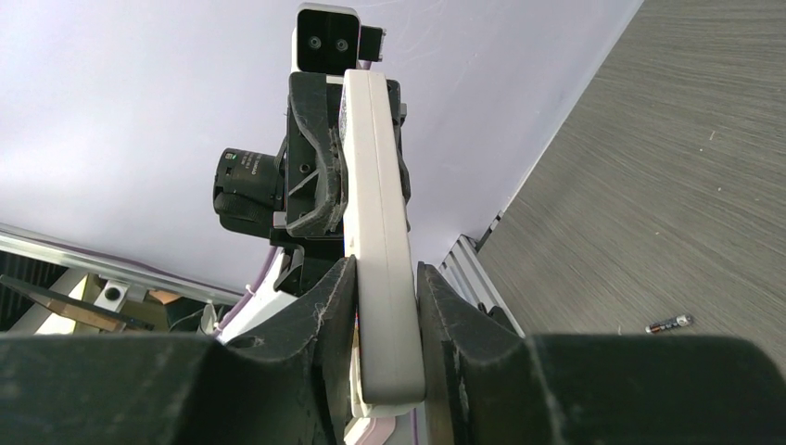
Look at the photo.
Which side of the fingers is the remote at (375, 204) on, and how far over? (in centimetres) 0.4cm to the left
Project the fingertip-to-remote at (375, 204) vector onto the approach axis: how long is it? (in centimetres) 1.6cm
